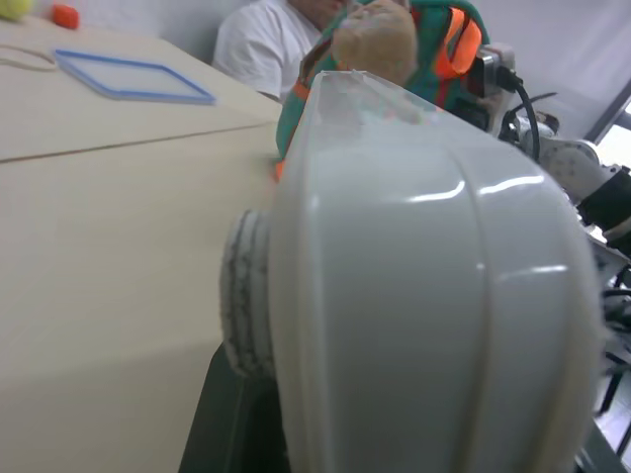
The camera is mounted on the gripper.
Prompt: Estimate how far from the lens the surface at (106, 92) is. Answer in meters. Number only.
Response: 0.467

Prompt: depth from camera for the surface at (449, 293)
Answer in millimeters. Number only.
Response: 48

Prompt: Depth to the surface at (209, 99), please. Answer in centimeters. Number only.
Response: 60.2

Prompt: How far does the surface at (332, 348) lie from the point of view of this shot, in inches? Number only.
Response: 1.9

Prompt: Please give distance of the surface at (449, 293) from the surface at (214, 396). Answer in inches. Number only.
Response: 1.6

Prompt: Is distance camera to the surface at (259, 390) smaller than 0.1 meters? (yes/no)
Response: yes

